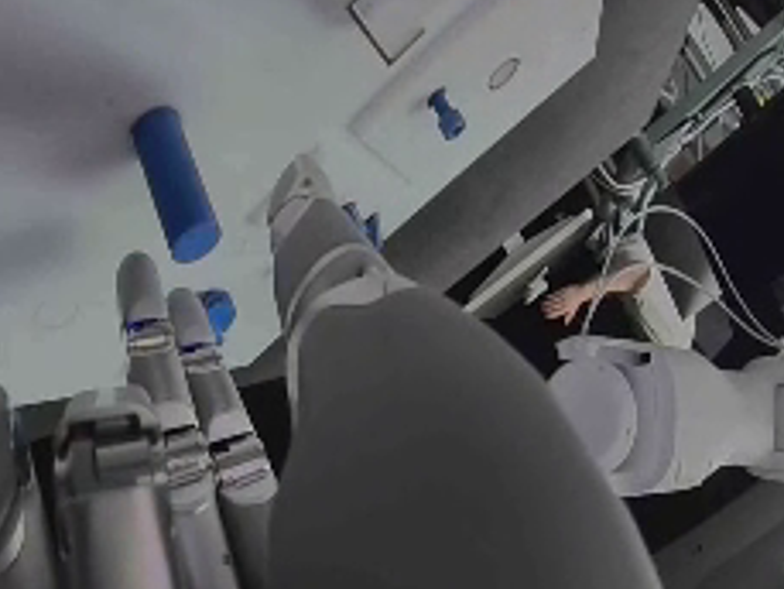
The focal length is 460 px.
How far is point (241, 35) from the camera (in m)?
0.138
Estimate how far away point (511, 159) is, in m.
0.401
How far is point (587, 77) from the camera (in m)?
0.336
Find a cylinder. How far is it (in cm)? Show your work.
Position in the image: (190, 220)
Opposite edges: (149, 114), (201, 256)
Size in pixels = sqrt((201 - 149)^2 + (256 - 114)^2) = 151 px
Actual size ≈ 4.2 cm
Distance from the camera = focal length * actual size / size in pixels = 460 * 4.2 / 151 = 12.8 cm
